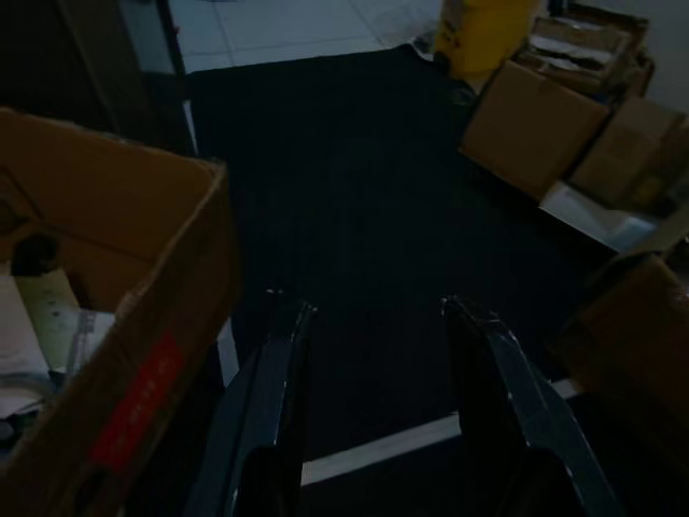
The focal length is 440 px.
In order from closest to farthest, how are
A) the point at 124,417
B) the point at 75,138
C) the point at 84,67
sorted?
the point at 124,417, the point at 75,138, the point at 84,67

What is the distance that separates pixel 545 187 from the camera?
1.033 m

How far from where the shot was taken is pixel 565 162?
989 mm

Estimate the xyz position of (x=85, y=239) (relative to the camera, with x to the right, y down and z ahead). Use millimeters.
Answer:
(-319, -20, 538)

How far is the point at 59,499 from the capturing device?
27.2cm

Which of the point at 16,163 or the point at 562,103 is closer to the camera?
the point at 16,163

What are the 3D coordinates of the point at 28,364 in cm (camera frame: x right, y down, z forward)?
(-28.5, 9.7, 39.5)

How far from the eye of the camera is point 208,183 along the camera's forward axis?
0.382 m

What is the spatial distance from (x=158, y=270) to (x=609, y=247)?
96.6 cm

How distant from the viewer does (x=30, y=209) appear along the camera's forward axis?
52.7 cm

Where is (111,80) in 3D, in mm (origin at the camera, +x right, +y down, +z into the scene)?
(-293, -218, 548)

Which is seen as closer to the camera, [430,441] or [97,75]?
[97,75]

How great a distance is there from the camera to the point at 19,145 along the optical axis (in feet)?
1.436

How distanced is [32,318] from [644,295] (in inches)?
29.85

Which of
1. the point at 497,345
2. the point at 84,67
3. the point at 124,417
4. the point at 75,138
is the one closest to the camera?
the point at 497,345

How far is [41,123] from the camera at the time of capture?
1.316ft

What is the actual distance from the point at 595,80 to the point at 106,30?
903 mm

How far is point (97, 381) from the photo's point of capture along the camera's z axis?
27.0cm

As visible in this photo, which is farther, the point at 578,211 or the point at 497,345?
the point at 578,211

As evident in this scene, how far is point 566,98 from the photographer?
3.119 ft

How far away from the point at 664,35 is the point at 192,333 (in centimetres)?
118.0

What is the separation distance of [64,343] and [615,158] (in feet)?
3.329

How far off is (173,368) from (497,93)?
95.3cm
